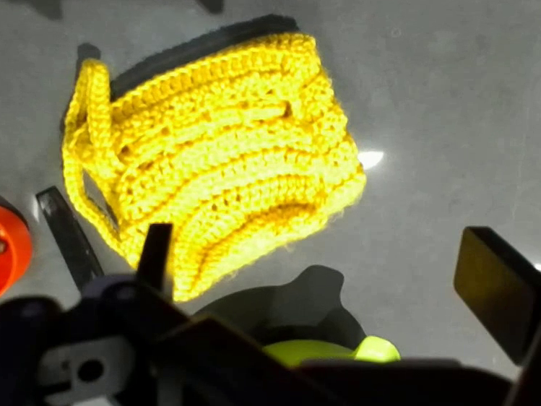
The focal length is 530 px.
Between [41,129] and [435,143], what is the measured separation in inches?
11.31

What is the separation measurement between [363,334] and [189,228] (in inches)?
8.18

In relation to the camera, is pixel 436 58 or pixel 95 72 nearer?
pixel 95 72

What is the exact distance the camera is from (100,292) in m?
0.11

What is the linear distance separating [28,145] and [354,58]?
232 millimetres

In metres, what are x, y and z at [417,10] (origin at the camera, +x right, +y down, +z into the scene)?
(0.101, -0.134, 0.376)

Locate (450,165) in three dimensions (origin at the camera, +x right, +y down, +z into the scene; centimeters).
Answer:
(13.8, -3.0, 42.6)

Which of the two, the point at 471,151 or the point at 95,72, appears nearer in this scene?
the point at 95,72

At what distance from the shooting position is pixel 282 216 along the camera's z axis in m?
0.35

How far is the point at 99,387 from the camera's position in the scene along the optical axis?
113mm

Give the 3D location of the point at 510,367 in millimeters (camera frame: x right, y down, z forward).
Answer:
(218, 150, 513)

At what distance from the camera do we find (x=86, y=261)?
377 millimetres

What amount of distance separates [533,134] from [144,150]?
0.30m

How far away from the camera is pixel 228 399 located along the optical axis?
81mm

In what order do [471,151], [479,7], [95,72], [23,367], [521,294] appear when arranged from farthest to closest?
1. [471,151]
2. [479,7]
3. [95,72]
4. [521,294]
5. [23,367]

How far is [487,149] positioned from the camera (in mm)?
428

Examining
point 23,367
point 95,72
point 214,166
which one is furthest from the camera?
point 214,166

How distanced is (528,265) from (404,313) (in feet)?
1.12

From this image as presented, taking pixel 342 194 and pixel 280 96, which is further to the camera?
pixel 342 194

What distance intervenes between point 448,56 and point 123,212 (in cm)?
25.6

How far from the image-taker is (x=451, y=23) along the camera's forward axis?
385mm

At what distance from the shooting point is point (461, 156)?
42.5 cm

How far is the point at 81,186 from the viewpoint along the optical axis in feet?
1.12
